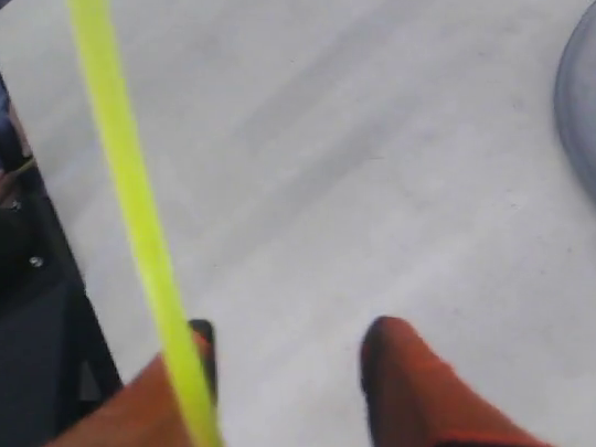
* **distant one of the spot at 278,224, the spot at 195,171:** The spot at 195,171
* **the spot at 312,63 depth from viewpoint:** 440 millimeters
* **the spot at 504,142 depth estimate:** 333 millimeters
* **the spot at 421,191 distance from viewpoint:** 342 millimeters
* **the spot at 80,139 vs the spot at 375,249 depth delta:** 193 millimeters
